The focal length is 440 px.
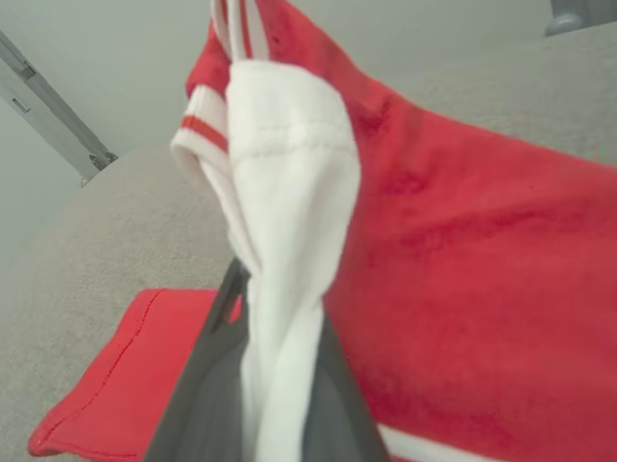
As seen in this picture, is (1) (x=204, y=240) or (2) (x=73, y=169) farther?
(2) (x=73, y=169)

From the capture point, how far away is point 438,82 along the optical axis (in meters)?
0.343

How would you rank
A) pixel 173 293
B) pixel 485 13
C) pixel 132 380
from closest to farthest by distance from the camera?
pixel 132 380
pixel 173 293
pixel 485 13

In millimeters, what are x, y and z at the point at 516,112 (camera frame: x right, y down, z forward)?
(117, -68, 268)

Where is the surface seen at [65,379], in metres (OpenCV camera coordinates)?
(-0.161, 0.099, 0.275)

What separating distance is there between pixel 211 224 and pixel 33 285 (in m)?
0.218

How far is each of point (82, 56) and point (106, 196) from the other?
1.753 feet

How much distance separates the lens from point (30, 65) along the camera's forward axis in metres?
0.908

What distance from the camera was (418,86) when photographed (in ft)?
1.156

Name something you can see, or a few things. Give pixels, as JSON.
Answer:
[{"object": "red garment", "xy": [530, 285]}]

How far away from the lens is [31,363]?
30.8cm

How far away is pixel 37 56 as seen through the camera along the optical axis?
2.903ft

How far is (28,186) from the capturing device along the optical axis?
87.9cm

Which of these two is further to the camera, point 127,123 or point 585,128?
point 127,123

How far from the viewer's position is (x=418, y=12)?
59.1cm

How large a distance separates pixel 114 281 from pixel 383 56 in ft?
1.649

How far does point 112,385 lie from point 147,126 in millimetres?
830

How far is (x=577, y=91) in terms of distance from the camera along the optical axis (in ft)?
0.857
